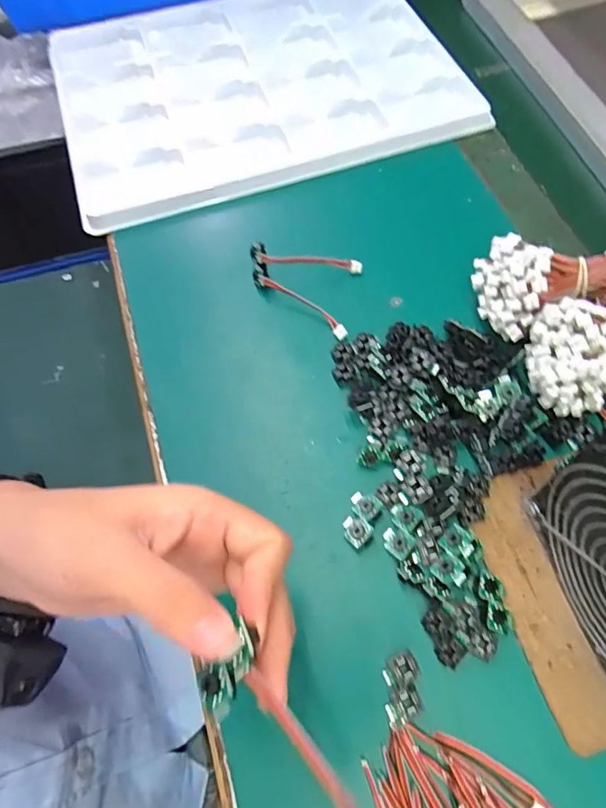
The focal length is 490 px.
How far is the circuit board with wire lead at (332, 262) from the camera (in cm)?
35.8
